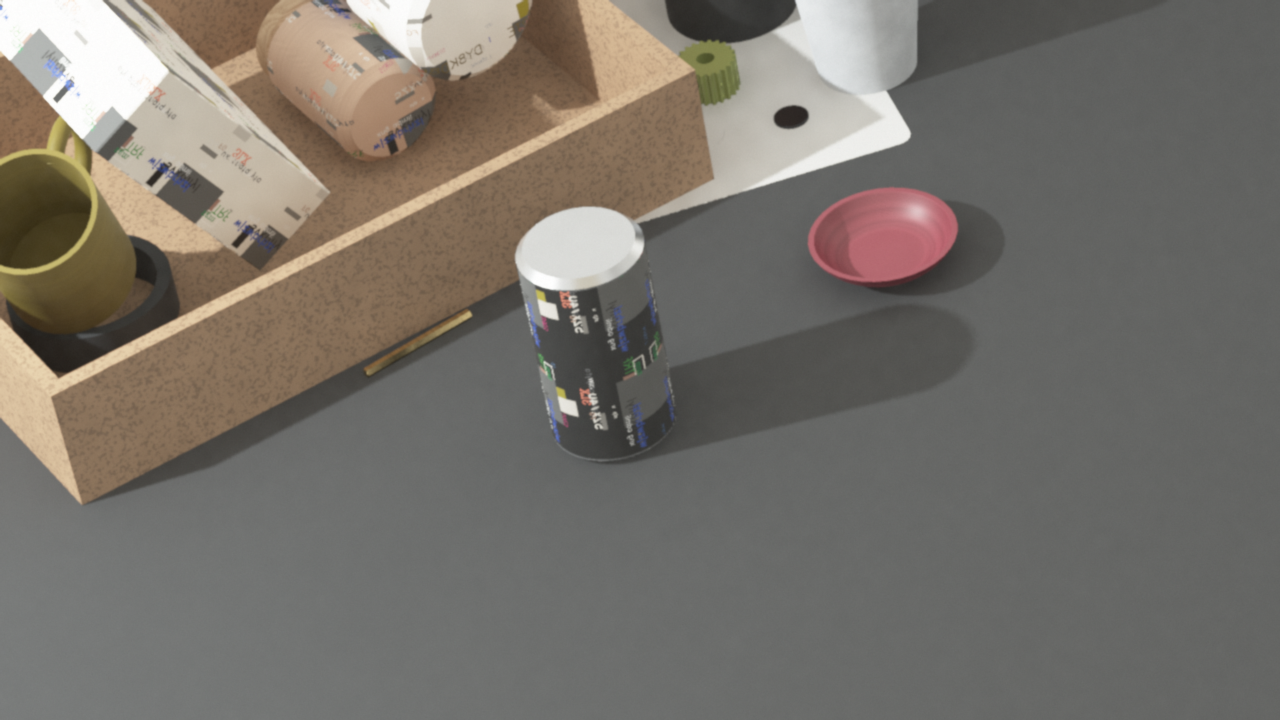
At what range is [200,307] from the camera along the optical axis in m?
2.67

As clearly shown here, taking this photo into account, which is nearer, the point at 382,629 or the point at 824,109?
the point at 382,629

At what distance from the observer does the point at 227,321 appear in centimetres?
267.0

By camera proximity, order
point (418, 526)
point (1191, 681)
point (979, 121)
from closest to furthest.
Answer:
point (1191, 681), point (418, 526), point (979, 121)

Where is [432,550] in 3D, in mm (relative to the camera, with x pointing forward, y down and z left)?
(2607, 97, 106)

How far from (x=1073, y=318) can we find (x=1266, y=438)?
0.474 feet

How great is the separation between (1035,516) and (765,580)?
0.14 meters

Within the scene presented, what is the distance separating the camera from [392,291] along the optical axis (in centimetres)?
272.3

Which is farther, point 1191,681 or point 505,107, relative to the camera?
point 505,107

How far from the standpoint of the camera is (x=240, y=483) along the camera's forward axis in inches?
105.16

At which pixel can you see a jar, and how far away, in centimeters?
[345,77], 283.0 centimeters

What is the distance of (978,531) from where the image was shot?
2.56 meters

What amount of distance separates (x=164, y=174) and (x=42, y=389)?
13.4cm

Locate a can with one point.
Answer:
[596,333]

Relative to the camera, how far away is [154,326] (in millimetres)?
2760

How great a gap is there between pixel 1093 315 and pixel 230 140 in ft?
1.52

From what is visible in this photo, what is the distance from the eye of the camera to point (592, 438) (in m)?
2.63

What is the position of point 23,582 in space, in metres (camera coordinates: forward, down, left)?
(2.636, 0.115, 0.318)

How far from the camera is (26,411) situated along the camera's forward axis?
2.69 metres
